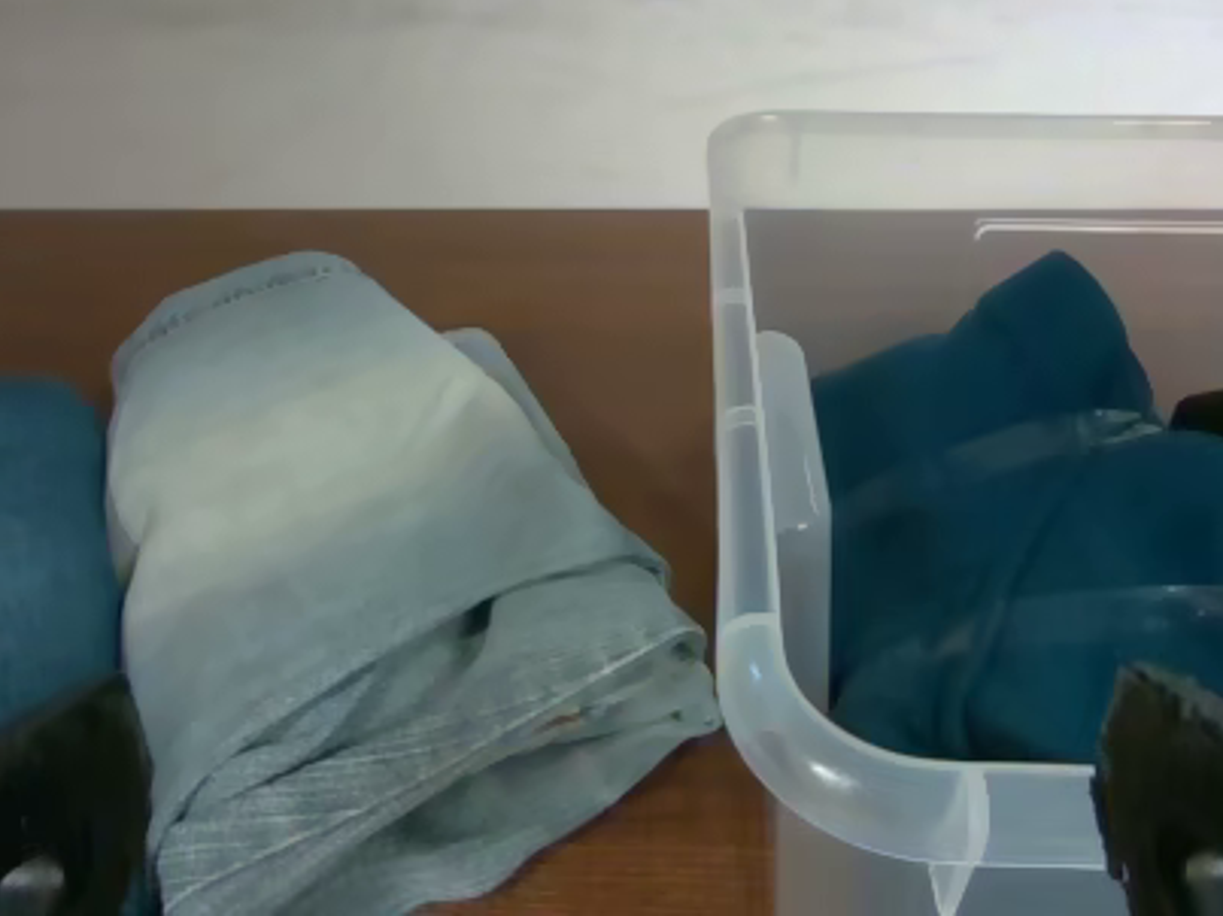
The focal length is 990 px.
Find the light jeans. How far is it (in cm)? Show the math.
Location: (417, 644)
Endpoints: (125, 613), (643, 544)
Size in pixels = √((643 - 125)² + (613 - 544)²) = 523 px
True size ≈ 15.1 cm
Depth = focal length × true size / size in pixels = 990 × 15.1 / 523 = 28.6 cm
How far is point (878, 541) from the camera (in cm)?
28.4
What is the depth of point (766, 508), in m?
0.179
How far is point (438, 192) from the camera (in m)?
0.624
